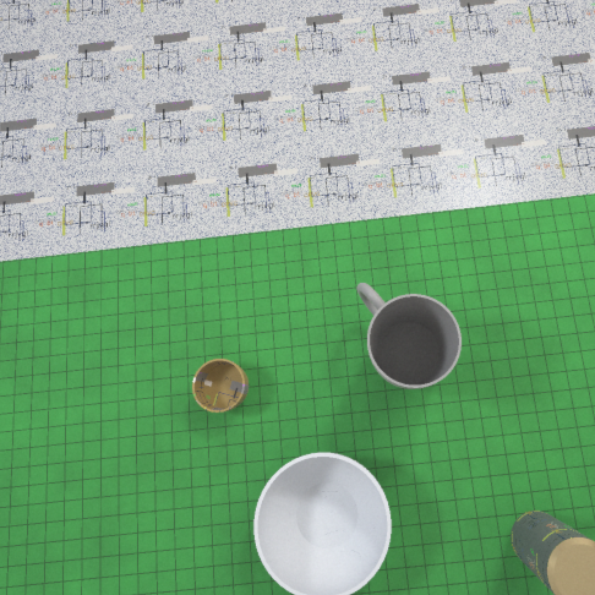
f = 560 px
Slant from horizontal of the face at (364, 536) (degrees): 39°
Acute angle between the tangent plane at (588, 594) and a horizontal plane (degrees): 0°
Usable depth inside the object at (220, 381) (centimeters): 2.6 centimeters
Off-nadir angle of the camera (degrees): 14°
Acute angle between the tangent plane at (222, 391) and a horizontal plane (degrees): 0°
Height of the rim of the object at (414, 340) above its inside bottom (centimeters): 10.8 centimeters
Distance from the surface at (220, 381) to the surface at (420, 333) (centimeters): 22.4 centimeters
